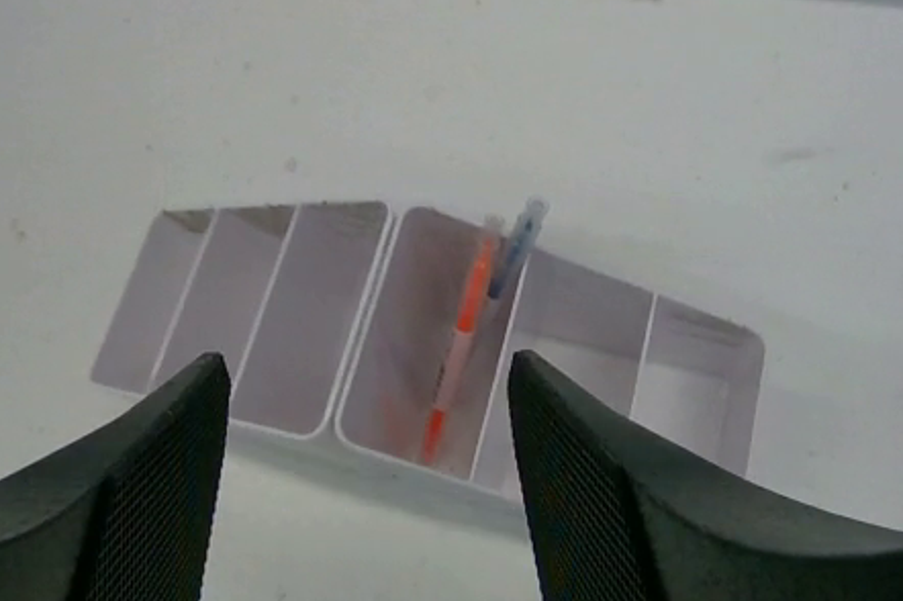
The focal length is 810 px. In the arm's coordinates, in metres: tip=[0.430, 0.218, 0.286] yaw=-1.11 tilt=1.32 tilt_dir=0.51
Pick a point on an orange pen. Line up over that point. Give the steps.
Orange pen: at (456, 348)
Spot straight below the gripper: (469, 487)
Gap right in the picture ≈ -0.002 m
Gap up in the picture ≈ 0.054 m
Picture right, in the arm's axes = (cos(yaw), sin(yaw)) = (cos(-1.11), sin(-1.11)) = (0.445, -0.896)
Picture up, in the arm's axes = (-sin(yaw), cos(yaw)) = (0.896, 0.445)
Move = gap right * picture right + gap up * picture up = -0.002 * (0.445, -0.896) + 0.054 * (0.896, 0.445) = (0.047, 0.026) m
Goal = tip + move = (0.430, 0.218) + (0.047, 0.026) = (0.477, 0.244) m
Distance to move = sqrt(0.047^2 + 0.026^2) = 0.054 m
Lined up to begin with (within 0.02 m)? 0.054 >= 0.02, so no
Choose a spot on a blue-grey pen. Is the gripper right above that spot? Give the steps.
Blue-grey pen: at (517, 246)
Spot straight below the gripper: (469, 487)
Gap right in the picture ≈ 0.024 m
Gap up in the picture ≈ 0.086 m
Picture right, in the arm's axes = (cos(yaw), sin(yaw)) = (cos(-1.11), sin(-1.11)) = (0.445, -0.896)
Picture up, in the arm's axes = (-sin(yaw), cos(yaw)) = (0.896, 0.445)
Move = gap right * picture right + gap up * picture up = 0.024 * (0.445, -0.896) + 0.086 * (0.896, 0.445) = (0.088, 0.017) m
Goal = tip + move = (0.430, 0.218) + (0.088, 0.017) = (0.518, 0.235) m
Distance to move = sqrt(0.088^2 + 0.017^2) = 0.090 m
Lined up (within 0.02 m)? 0.090 >= 0.02, so no
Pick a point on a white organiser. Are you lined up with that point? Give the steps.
White organiser: at (278, 338)
Spot straight below the gripper: (469, 487)
Gap right in the picture ≈ -0.071 m
Gap up in the picture ≈ 0.059 m
Picture right, in the arm's axes = (cos(yaw), sin(yaw)) = (cos(-1.11), sin(-1.11)) = (0.445, -0.896)
Picture up, in the arm's axes = (-sin(yaw), cos(yaw)) = (0.896, 0.445)
Move = gap right * picture right + gap up * picture up = -0.071 * (0.445, -0.896) + 0.059 * (0.896, 0.445) = (0.021, 0.090) m
Goal = tip + move = (0.430, 0.218) + (0.021, 0.090) = (0.451, 0.308) m
Distance to move = sqrt(0.021^2 + 0.090^2) = 0.092 m
Lined up (within 0.02 m)? 0.092 >= 0.02, so no
